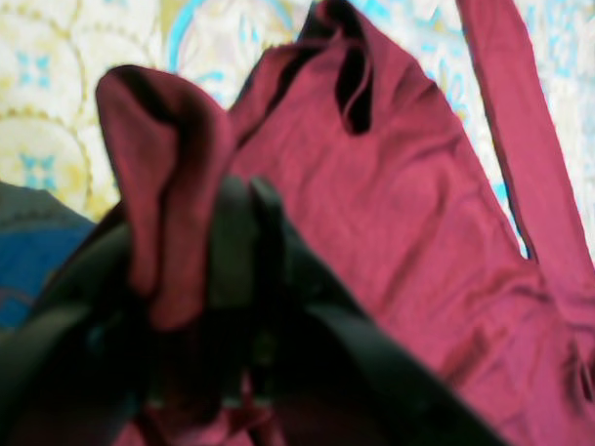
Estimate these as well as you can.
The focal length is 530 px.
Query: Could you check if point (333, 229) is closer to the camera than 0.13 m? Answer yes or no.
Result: No.
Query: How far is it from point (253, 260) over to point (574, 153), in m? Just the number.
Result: 0.547
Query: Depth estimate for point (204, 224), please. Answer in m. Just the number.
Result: 0.092
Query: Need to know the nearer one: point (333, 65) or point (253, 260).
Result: point (253, 260)
